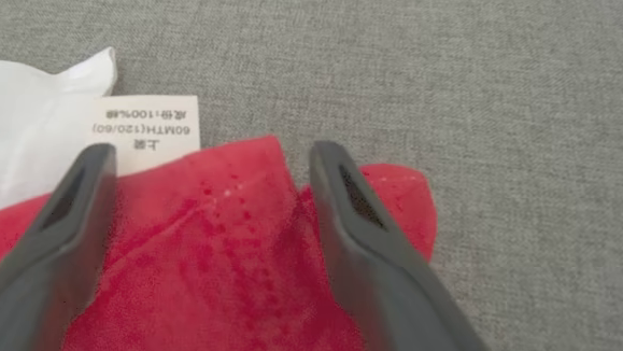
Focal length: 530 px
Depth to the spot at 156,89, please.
142 millimeters
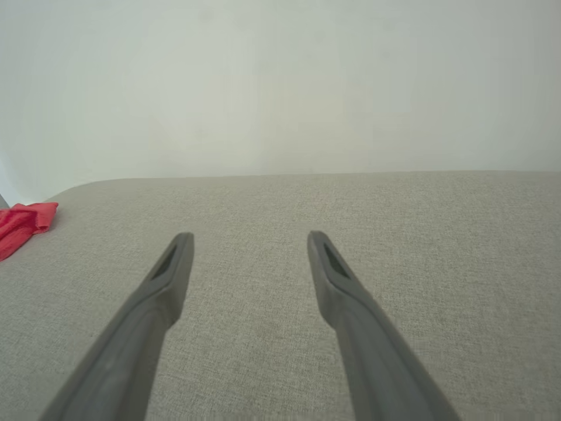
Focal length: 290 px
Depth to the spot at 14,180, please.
857 millimeters
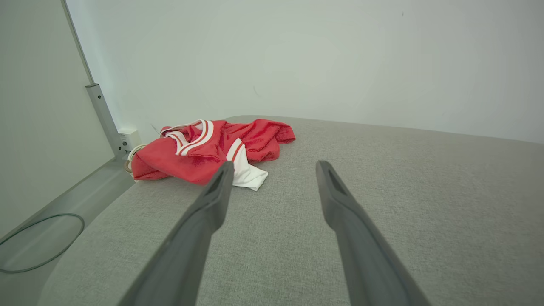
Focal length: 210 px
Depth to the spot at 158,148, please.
286 millimeters
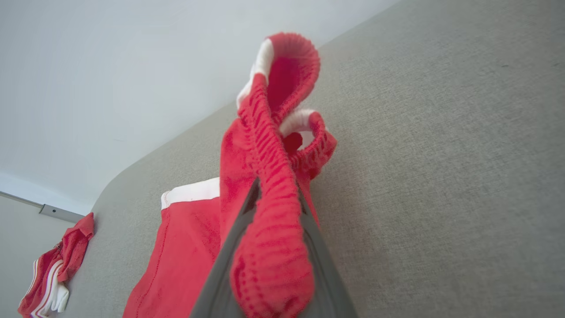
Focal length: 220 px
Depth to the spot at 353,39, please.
271 millimeters
